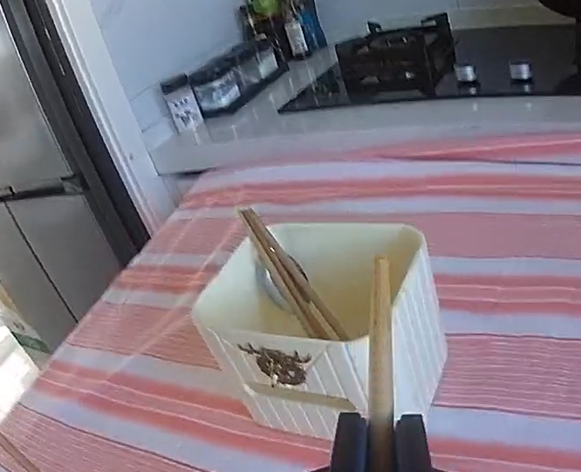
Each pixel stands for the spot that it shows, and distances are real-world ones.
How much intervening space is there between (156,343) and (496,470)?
389mm

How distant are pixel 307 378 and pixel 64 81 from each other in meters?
0.78

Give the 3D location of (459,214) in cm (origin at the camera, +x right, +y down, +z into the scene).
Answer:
(19.4, -2.7, 60.0)

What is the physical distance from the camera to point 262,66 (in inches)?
44.33

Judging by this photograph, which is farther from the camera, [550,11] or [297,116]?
[550,11]

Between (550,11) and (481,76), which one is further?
(550,11)

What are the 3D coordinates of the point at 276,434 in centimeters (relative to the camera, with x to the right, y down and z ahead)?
(-1.5, 16.5, 42.8)

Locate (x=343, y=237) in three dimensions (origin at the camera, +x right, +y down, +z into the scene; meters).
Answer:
(0.043, 0.001, 0.435)

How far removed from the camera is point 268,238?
0.45 metres

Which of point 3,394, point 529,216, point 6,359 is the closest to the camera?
point 529,216

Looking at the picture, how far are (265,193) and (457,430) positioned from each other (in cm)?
50.4

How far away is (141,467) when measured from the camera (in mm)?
445

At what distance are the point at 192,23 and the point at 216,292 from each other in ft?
2.77

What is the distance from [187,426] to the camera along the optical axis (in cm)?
46.8

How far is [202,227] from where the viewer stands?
78.7cm

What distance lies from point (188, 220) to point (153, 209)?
0.744 feet

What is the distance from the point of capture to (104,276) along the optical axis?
4.124ft

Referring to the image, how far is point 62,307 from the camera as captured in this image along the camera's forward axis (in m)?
1.52

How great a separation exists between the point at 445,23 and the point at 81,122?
0.72 m

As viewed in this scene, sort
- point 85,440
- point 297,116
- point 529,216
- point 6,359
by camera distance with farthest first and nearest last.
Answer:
point 6,359 → point 297,116 → point 529,216 → point 85,440

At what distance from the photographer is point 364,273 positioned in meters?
0.43

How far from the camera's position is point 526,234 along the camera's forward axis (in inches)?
20.90

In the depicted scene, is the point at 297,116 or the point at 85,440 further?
the point at 297,116
